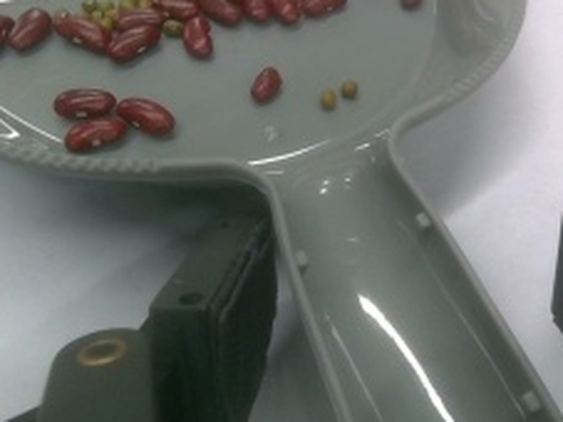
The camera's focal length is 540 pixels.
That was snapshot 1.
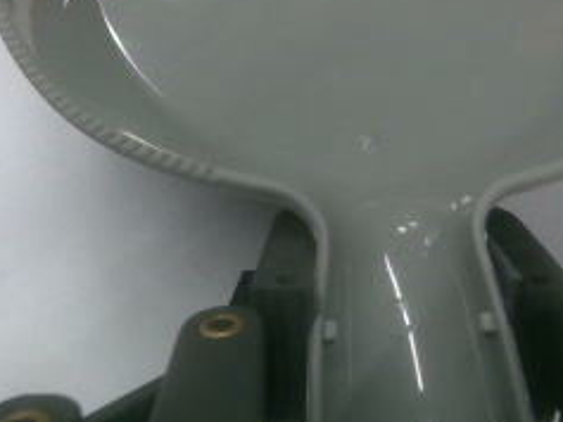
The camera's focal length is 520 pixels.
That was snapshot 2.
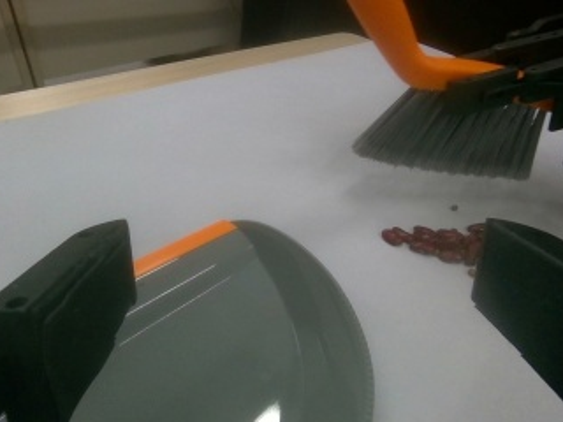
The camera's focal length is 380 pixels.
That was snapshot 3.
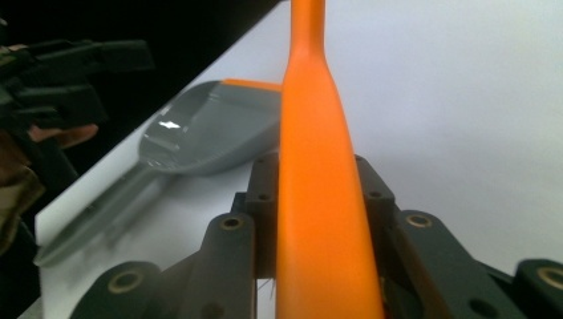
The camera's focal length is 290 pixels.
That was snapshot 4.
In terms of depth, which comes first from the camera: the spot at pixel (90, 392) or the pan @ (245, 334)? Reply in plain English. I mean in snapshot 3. Between the spot at pixel (90, 392) and the pan @ (245, 334), the one more in the foreground is the spot at pixel (90, 392).
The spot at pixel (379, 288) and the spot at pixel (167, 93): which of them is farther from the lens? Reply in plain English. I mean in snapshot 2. When the spot at pixel (379, 288) and the spot at pixel (167, 93) are compared by camera distance, the farther is the spot at pixel (167, 93).
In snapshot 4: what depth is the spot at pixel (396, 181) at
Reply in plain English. The scene depth at the spot at pixel (396, 181) is 16.9 cm.
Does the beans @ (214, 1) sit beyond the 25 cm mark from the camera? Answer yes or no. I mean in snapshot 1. No
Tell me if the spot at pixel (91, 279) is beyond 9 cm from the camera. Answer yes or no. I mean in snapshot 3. No
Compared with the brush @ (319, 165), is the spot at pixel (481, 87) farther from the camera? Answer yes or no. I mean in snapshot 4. Yes
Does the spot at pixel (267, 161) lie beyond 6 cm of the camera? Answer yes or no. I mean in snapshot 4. Yes
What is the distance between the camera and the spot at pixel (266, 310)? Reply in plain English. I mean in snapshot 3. From where the picture was taken, the spot at pixel (266, 310) is about 20.0 cm away.
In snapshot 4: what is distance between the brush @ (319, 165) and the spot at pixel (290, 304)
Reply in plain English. Going straight from the brush @ (319, 165) to the spot at pixel (290, 304) covers 3.5 cm.
